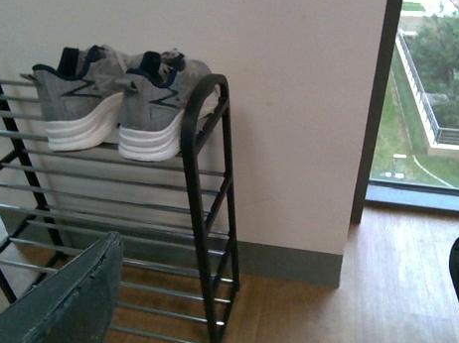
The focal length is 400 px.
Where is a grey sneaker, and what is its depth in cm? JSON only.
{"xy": [158, 86], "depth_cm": 51.1}
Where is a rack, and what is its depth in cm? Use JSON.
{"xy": [57, 202], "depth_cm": 90.0}
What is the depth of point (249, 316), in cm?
90.9
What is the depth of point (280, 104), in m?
0.670
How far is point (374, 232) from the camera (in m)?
1.146
